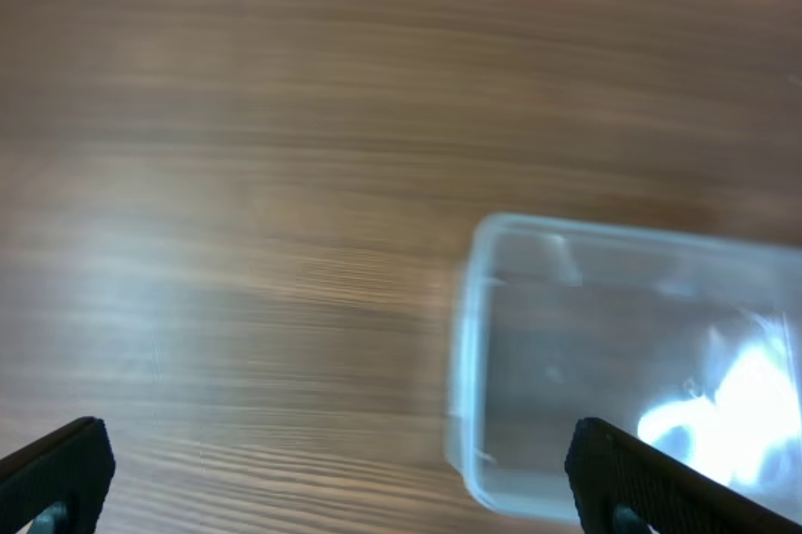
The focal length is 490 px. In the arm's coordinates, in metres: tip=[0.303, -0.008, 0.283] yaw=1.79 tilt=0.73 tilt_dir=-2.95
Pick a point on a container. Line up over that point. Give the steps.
Container: pixel (644, 328)
Going straight down, the gripper lands at: (332, 414)
Offset right in the picture ~ 0.264 m
Offset up in the picture ~ 0.073 m
Picture right, in the arm's axes = (cos(yaw), sin(yaw)) = (cos(1.79), sin(1.79)) = (-0.217, 0.976)
Picture up, in the arm's axes = (-sin(yaw), cos(yaw)) = (-0.976, -0.217)
Move = offset right * picture right + offset up * picture up = 0.264 * (-0.217, 0.976) + 0.073 * (-0.976, -0.217) = (-0.129, 0.242) m
New position = tip + move = (0.303, -0.008) + (-0.129, 0.242) = (0.174, 0.234) m
Distance to move = sqrt((-0.129)**2 + 0.242**2) = 0.274 m
Already lined up (within 0.02 m)? 0.274 >= 0.02, so no
